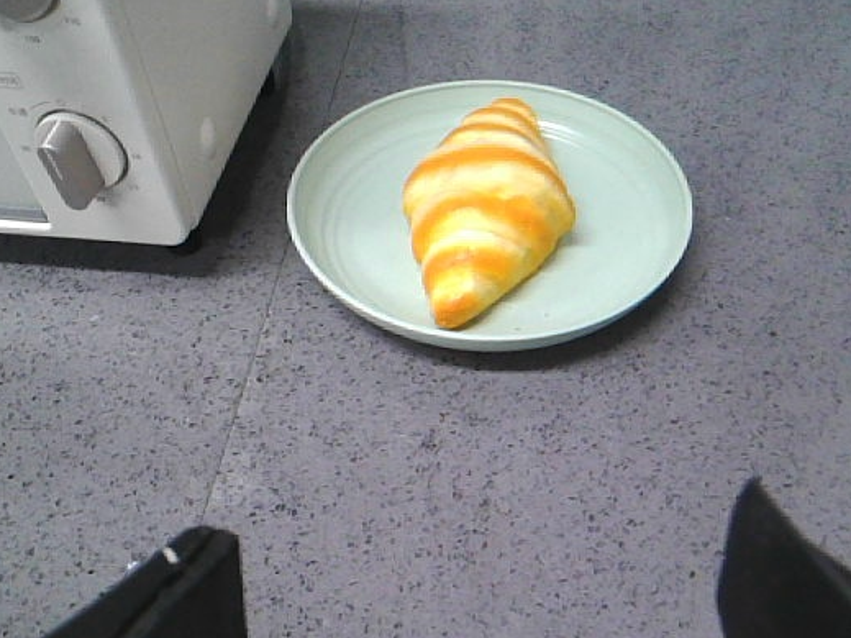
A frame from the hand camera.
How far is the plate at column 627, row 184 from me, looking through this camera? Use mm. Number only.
427
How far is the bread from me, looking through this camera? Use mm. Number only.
364
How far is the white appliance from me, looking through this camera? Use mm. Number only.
312
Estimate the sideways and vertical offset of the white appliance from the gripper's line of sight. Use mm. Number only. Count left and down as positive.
+143, -54
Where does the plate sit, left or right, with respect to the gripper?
right
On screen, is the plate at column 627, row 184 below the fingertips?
no
